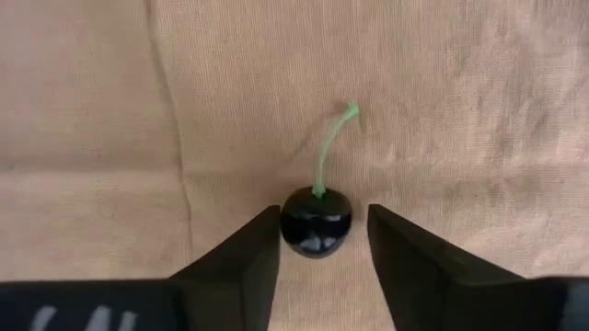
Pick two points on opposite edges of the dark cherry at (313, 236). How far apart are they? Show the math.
Real size ≈ 2.1 cm
Endpoints: (311, 257), (317, 199)
Apparent size = √((317 − 311)² + (257 − 199)²) = 58 px
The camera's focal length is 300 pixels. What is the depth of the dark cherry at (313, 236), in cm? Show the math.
Depth = focal length × real size / apparent size = 300 × 2.1 / 58 = 10.9 cm
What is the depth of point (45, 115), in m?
0.11
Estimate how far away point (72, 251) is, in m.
0.13
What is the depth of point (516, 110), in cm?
10.8
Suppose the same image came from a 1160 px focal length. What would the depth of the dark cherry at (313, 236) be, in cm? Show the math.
Depth = focal length × real size / apparent size = 1160 × 2.1 / 58 = 42.0 cm
